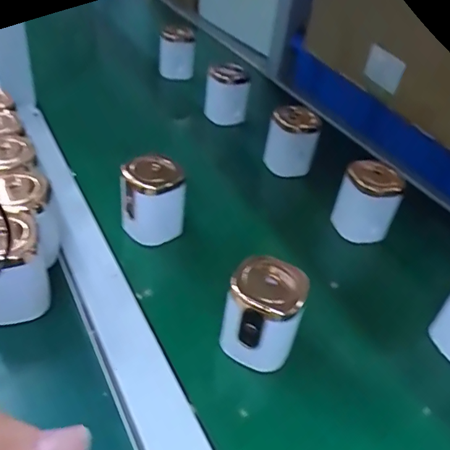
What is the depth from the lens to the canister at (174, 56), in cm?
83.6
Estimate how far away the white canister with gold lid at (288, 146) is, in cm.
59.8
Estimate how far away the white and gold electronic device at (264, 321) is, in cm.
35.5
